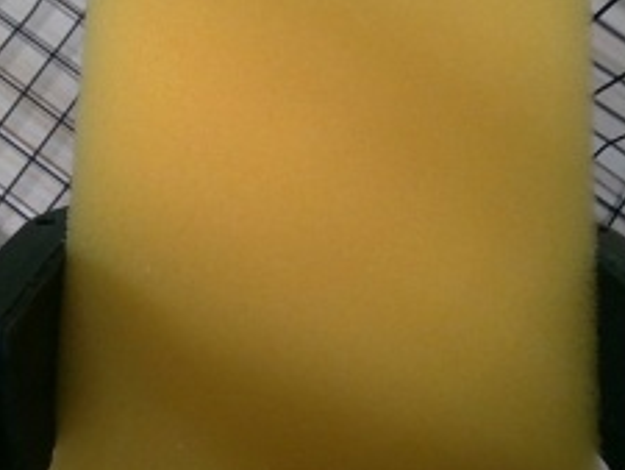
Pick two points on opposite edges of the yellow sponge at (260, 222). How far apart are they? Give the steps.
Actual size ~ 6.0 cm
Opposite edges: (70, 222), (590, 222)
Size in the image = 590 - 70 = 520 px
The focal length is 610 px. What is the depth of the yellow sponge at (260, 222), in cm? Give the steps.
Distance = focal length * actual size / size in the image = 610 * 6.0 / 520 = 7.0 cm
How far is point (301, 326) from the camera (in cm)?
6.9
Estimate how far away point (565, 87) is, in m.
0.069
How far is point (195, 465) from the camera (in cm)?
6.9
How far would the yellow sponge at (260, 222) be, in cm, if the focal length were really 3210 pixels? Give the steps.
Distance = focal length * actual size / size in the image = 3210 * 6.0 / 520 = 37.0 cm
